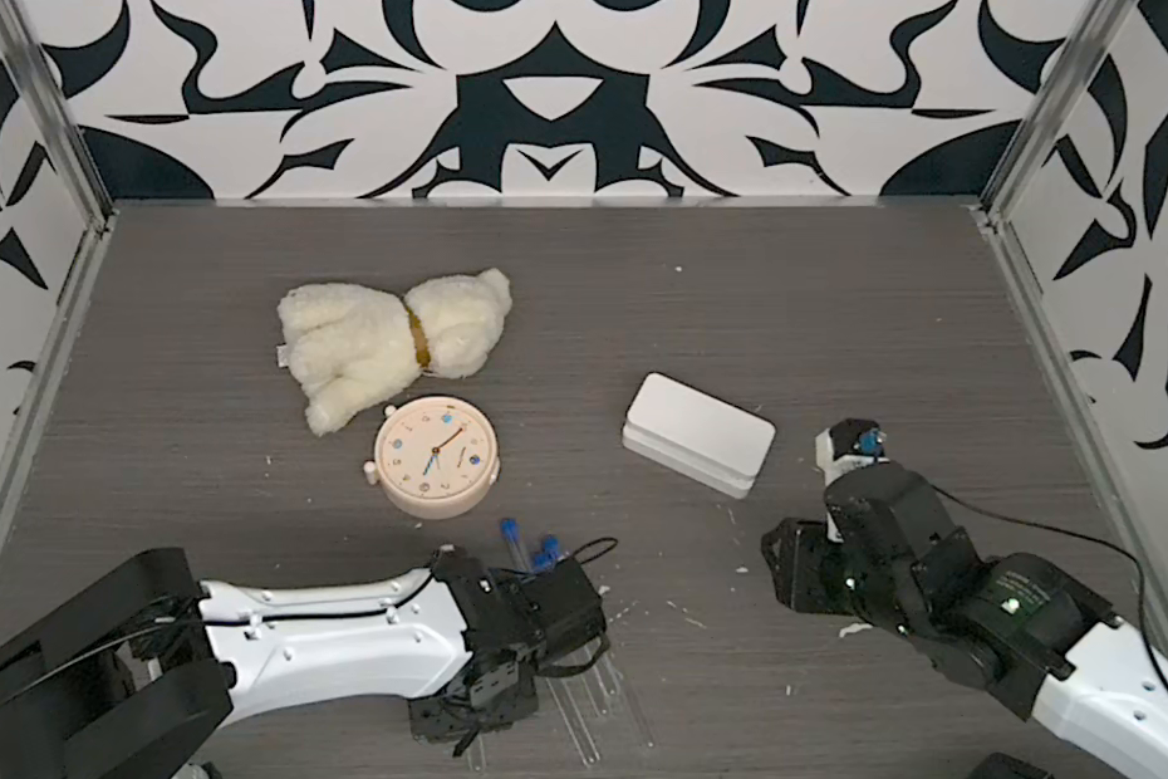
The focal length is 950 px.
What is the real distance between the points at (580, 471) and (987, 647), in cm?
48.0
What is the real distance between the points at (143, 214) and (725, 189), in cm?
76.7
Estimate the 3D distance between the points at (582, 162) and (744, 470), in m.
0.467
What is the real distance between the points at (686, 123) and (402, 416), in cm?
51.4
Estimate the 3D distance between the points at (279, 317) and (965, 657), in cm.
67.8
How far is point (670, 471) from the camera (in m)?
0.985
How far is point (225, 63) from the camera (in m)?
1.120
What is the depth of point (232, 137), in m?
1.190
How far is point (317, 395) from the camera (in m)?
1.008
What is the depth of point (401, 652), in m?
0.546
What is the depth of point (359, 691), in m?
0.545
